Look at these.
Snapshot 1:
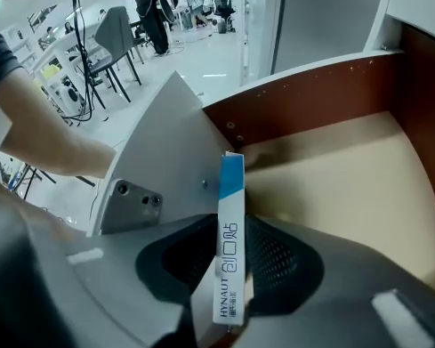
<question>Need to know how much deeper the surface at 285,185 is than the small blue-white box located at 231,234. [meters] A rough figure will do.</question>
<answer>0.07</answer>
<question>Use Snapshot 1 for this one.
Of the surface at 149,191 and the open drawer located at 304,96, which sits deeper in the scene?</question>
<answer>open drawer located at 304,96</answer>
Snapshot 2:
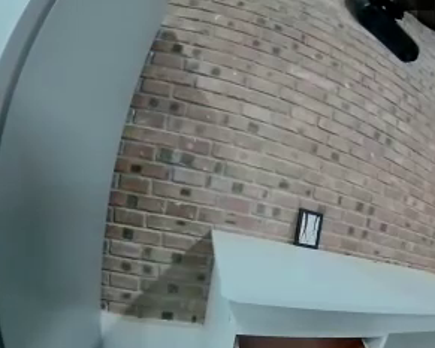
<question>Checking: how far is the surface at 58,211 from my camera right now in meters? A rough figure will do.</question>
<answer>0.46</answer>
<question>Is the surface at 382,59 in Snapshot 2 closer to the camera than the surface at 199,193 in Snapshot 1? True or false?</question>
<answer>false</answer>
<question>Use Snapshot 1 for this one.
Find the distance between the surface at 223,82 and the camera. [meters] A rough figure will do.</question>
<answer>1.07</answer>
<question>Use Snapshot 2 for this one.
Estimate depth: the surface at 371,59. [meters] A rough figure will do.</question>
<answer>0.98</answer>
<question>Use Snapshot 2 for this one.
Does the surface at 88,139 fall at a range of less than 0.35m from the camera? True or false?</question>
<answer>false</answer>
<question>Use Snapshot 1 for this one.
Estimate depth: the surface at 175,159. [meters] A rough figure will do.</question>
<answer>0.12</answer>
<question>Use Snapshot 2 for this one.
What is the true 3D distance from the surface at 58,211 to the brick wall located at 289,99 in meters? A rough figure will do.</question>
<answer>0.85</answer>
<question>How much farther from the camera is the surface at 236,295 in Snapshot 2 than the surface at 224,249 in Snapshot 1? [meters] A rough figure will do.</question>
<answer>0.12</answer>
